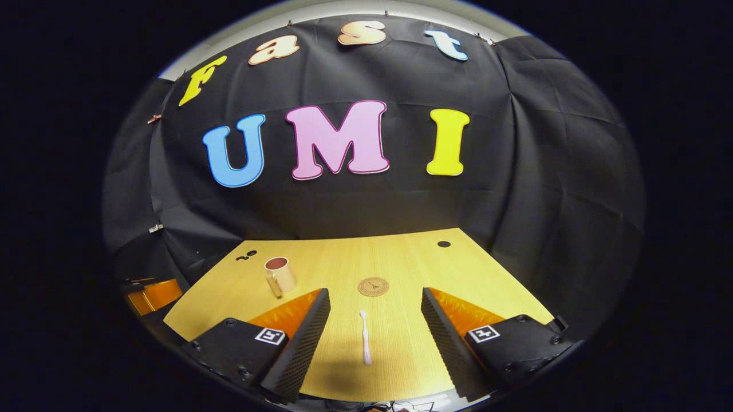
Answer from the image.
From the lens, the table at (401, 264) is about 59 cm away.
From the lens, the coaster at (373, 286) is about 48 cm away.
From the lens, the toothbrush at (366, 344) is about 29 cm away.
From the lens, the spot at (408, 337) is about 30 cm away.
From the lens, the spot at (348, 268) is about 59 cm away.
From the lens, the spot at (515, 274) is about 62 cm away.
